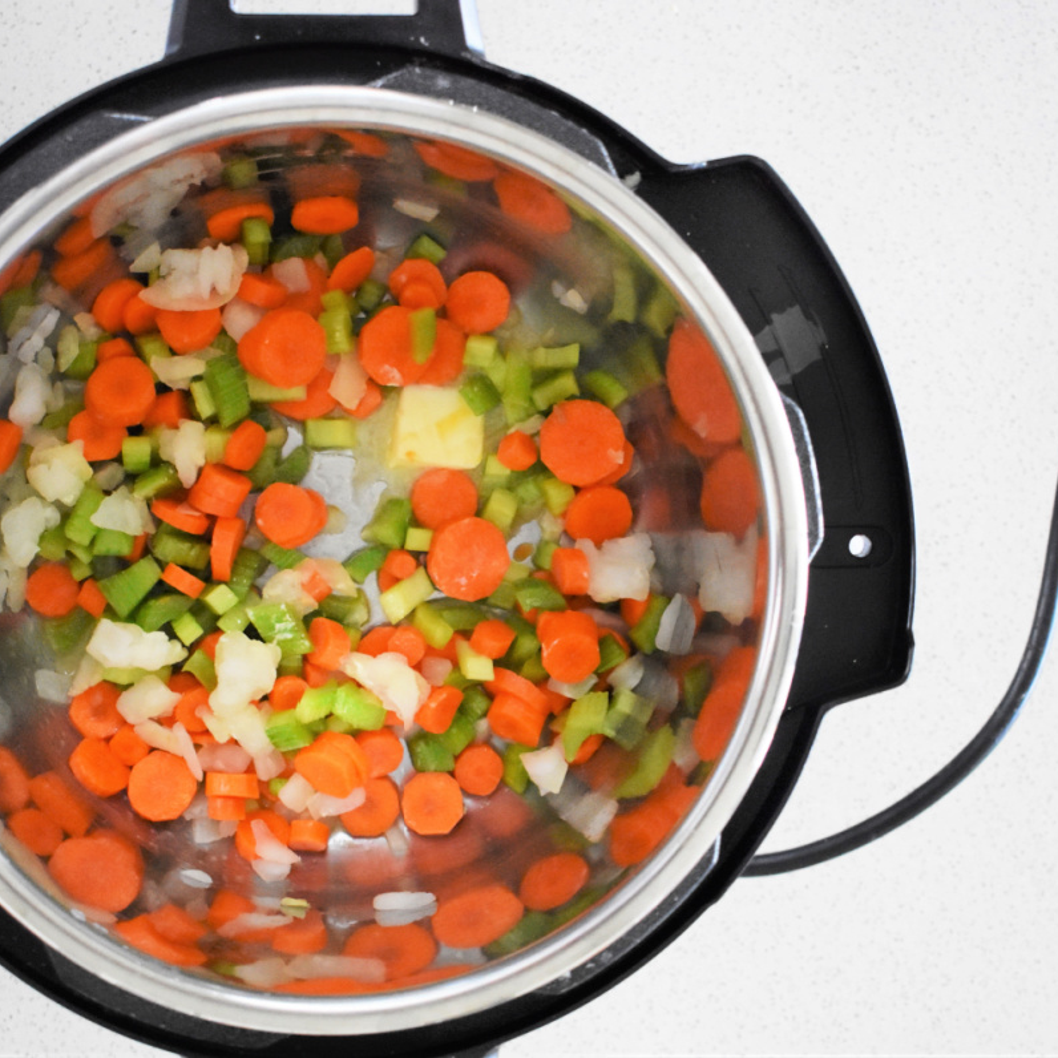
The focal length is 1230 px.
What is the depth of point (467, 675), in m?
0.371
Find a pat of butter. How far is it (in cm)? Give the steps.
Location: (436, 429)
Edge pixels: (396, 414), (484, 447)
Size in pixels = sqrt((484 - 396)^2 + (447 - 414)^2) = 94 px
Physical size: about 2.8 cm
Distance from the camera = focal length * physical size / size in pixels = 1230 * 2.8 / 94 = 36.6 cm
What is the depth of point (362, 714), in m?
0.365
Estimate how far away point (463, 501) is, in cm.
37.8
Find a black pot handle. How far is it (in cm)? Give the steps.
Location: (828, 408)
Edge pixels: (738, 158), (893, 683)
Size in pixels = sqrt((893 - 738)^2 + (683 - 158)^2) = 547 px
Physical size: about 14.6 cm
Distance from the camera = focal length * physical size / size in pixels = 1230 * 14.6 / 547 = 32.8 cm
